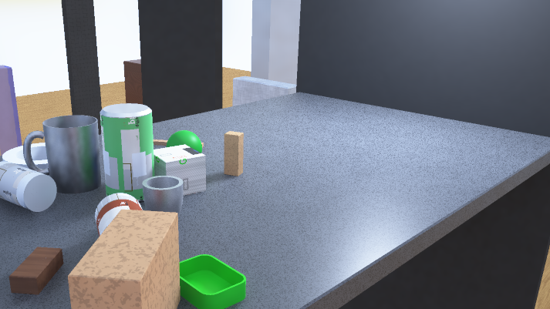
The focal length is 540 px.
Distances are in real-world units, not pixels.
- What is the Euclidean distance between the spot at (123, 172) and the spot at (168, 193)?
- ~9 cm
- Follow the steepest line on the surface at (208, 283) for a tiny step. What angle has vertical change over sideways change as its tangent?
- ~0°
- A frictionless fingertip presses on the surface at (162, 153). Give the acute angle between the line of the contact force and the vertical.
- ~1°
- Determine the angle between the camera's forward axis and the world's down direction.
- ~73°
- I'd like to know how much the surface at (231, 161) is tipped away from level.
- ~90°
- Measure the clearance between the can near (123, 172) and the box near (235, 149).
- ~12 cm
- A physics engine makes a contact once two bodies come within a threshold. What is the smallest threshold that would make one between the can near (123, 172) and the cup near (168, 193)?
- ~3 cm
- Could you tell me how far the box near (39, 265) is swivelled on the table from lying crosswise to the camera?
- ~88°
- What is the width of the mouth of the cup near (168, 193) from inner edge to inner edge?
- ~4 cm
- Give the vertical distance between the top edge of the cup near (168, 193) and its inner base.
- ~4 cm
